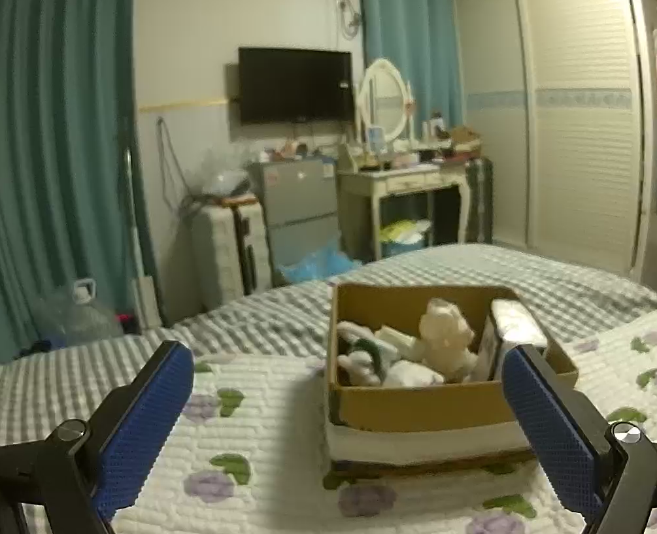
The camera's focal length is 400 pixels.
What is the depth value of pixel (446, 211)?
2565 millimeters.
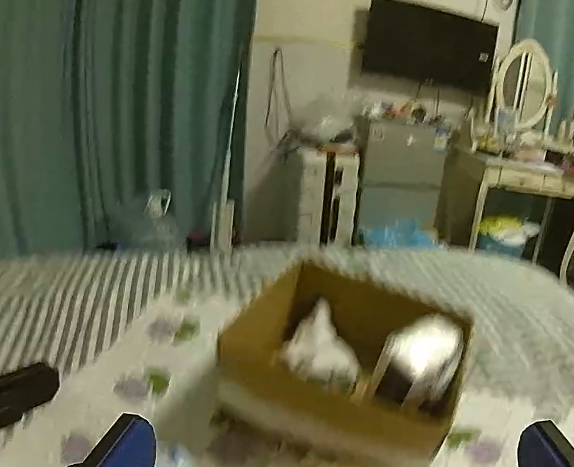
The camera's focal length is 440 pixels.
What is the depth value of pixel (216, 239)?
2213 millimeters.
